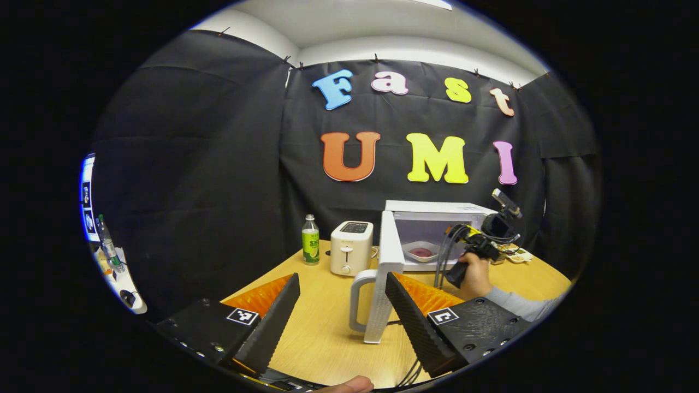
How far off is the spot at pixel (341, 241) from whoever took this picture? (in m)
Roughly 0.498m from the viewpoint.
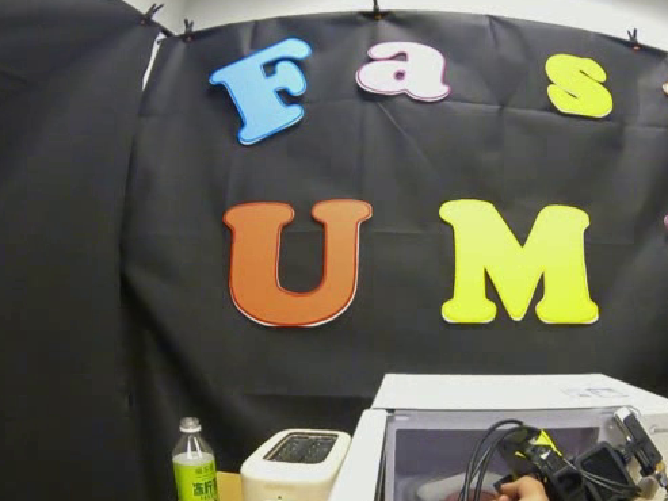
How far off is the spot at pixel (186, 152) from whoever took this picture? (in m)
Roughly 0.953m from the viewpoint.
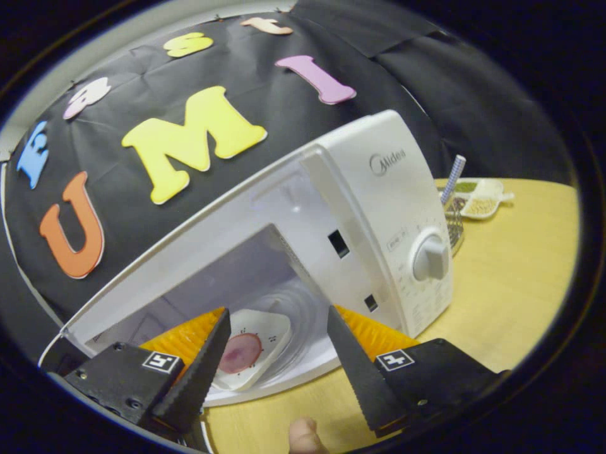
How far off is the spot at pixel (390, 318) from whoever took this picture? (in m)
Roughly 0.172m from the viewpoint.
